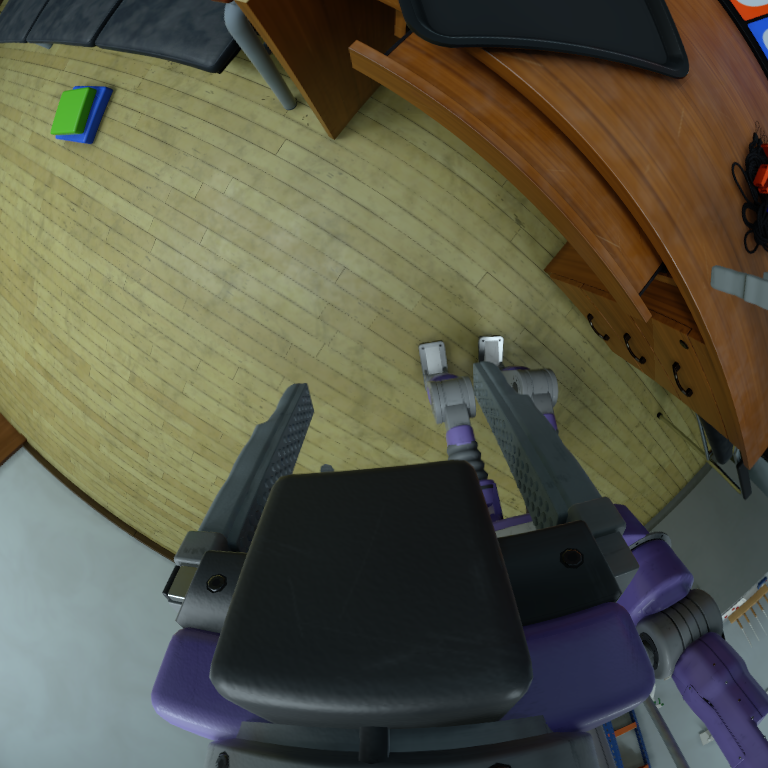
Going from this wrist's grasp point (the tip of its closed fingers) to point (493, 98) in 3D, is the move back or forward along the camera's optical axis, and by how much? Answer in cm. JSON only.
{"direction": "forward", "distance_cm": 13.5}

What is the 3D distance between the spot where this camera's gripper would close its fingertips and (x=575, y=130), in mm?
322

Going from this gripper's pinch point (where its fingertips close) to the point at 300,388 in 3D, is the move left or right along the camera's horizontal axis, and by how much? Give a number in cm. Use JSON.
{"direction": "left", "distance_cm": 4.4}

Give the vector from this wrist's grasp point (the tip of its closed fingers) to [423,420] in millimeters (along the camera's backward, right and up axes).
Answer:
(-1091, 142, -132)

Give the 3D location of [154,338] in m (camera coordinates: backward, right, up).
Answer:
(-1.120, -0.885, 0.176)

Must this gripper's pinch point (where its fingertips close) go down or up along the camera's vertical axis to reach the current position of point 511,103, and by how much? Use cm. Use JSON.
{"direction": "up", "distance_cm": 34.7}

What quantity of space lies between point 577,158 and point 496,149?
12.0cm

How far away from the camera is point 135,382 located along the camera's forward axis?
120.0cm

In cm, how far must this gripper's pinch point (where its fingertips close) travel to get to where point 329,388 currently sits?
105.6

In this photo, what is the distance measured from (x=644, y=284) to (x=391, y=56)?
18.34 inches

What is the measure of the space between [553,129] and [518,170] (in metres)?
0.089

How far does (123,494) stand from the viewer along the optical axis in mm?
1502

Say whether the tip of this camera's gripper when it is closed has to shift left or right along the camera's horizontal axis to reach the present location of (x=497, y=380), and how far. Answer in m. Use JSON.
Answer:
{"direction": "right", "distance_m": 0.045}

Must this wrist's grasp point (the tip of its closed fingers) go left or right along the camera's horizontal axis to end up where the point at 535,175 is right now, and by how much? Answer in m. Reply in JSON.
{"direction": "right", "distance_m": 0.177}

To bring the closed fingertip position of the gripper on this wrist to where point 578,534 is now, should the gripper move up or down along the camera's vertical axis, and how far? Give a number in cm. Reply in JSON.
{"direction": "down", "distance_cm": 2.7}

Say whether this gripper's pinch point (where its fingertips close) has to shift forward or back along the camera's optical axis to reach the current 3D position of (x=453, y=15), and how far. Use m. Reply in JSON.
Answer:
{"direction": "forward", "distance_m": 0.020}

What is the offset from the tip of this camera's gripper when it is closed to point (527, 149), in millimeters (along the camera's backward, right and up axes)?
(-162, 173, 291)

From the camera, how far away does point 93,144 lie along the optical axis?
0.764 metres

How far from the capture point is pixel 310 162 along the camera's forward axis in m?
0.882

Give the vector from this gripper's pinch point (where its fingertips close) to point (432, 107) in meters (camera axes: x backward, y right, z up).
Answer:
(-0.152, 0.055, 0.336)
